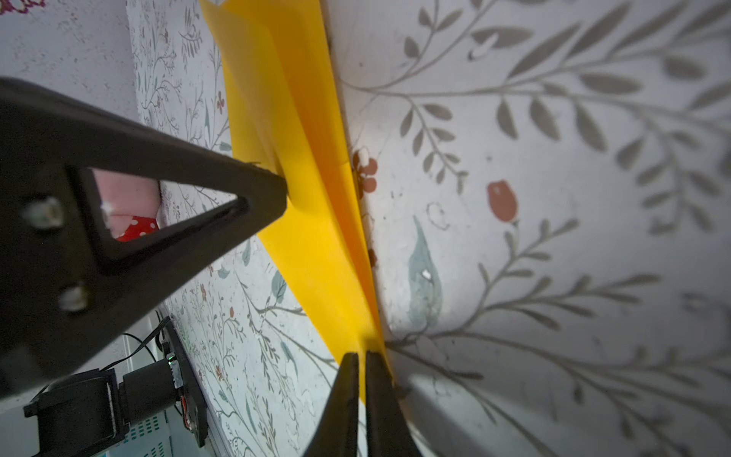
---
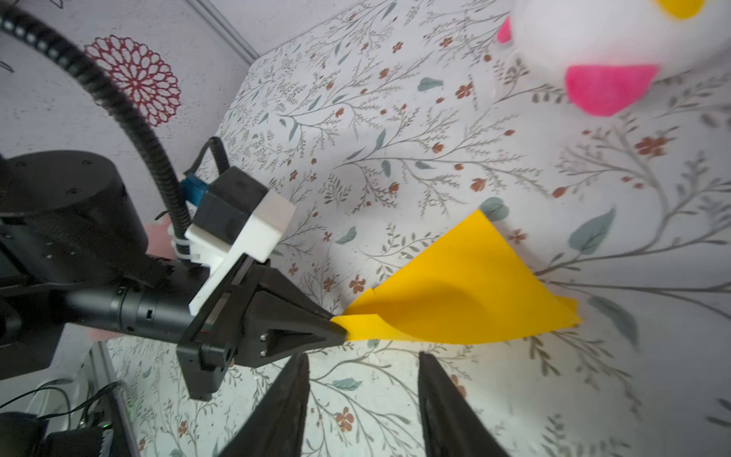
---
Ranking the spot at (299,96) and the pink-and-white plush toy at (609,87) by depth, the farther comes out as the spot at (299,96).
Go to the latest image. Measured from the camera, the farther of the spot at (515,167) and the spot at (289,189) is the spot at (289,189).
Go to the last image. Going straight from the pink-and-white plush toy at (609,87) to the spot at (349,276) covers 21cm.
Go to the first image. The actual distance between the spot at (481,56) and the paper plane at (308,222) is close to 8cm.
